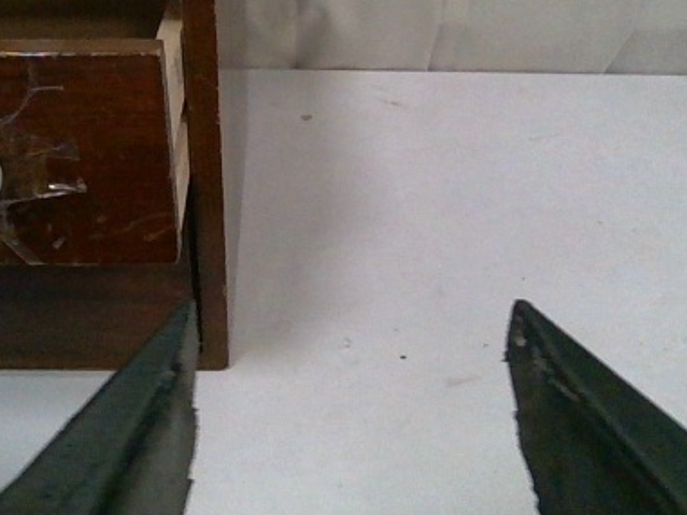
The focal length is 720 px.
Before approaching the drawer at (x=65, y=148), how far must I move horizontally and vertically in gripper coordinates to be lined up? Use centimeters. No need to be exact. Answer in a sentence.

In gripper coordinates, pointing the fingers straight at the drawer at (x=65, y=148) calls for a shift of 7 cm to the left and 4 cm down.

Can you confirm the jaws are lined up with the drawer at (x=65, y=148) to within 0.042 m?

no

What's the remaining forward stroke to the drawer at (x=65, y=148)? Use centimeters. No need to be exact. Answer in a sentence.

The along-axis distance from the fingertips to the drawer at (x=65, y=148) works out to 12 cm.

